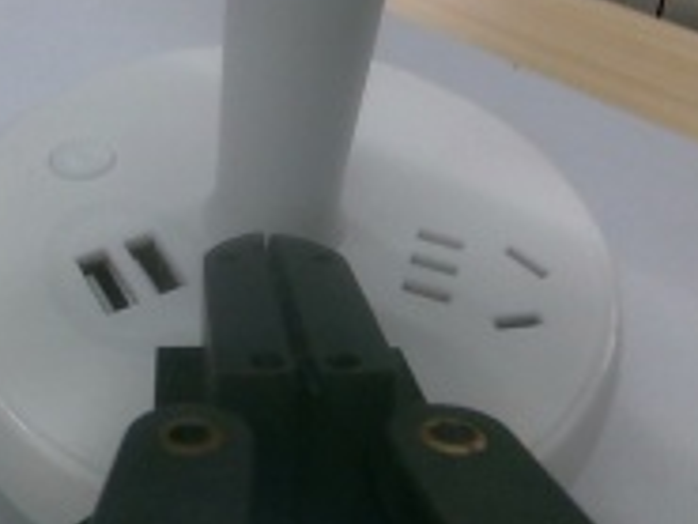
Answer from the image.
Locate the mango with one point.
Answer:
I can't see the mango here.
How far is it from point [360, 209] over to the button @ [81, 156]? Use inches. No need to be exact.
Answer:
The segment joining point [360, 209] and the button @ [81, 156] has a length of 2 inches.
